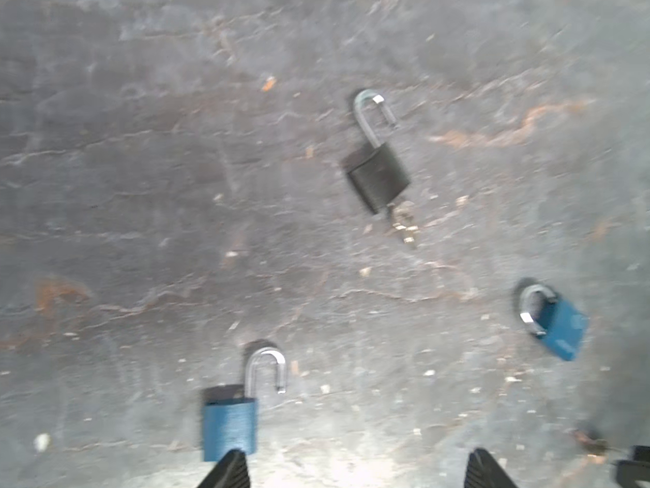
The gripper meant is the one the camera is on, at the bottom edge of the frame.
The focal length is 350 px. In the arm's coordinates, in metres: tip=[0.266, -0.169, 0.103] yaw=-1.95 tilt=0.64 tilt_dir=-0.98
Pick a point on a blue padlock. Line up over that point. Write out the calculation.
Blue padlock: at (560, 325)
Going straight down, the gripper lands at: (277, 384)
Gap right in the picture ≈ 0.207 m
Gap up in the picture ≈ 0.022 m
Picture right, in the arm's axes = (cos(yaw), sin(yaw)) = (cos(-1.95), sin(-1.95)) = (-0.370, -0.929)
Picture up, in the arm's axes = (-sin(yaw), cos(yaw)) = (0.929, -0.370)
Move = gap right * picture right + gap up * picture up = 0.207 * (-0.370, -0.929) + 0.022 * (0.929, -0.370) = (-0.056, -0.200) m
Goal = tip + move = (0.266, -0.169) + (-0.056, -0.200) = (0.210, -0.369) m
Length of the move = sqrt((-0.056)^2 + (-0.200)^2) = 0.208 m
Lined up already (within 0.02 m)? 0.208 >= 0.02, so no
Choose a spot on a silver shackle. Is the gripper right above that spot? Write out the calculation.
Silver shackle: at (366, 94)
Going straight down, the gripper lands at: (277, 384)
Gap right in the picture ≈ 0.053 m
Gap up in the picture ≈ 0.159 m
Picture right, in the arm's axes = (cos(yaw), sin(yaw)) = (cos(-1.95), sin(-1.95)) = (-0.370, -0.929)
Picture up, in the arm's axes = (-sin(yaw), cos(yaw)) = (0.929, -0.370)
Move = gap right * picture right + gap up * picture up = 0.053 * (-0.370, -0.929) + 0.159 * (0.929, -0.370) = (0.128, -0.108) m
Goal = tip + move = (0.266, -0.169) + (0.128, -0.108) = (0.394, -0.277) m
Length of the move = sqrt(0.128^2 + (-0.108)^2) = 0.167 m
Lined up (within 0.02 m)? 0.167 >= 0.02, so no
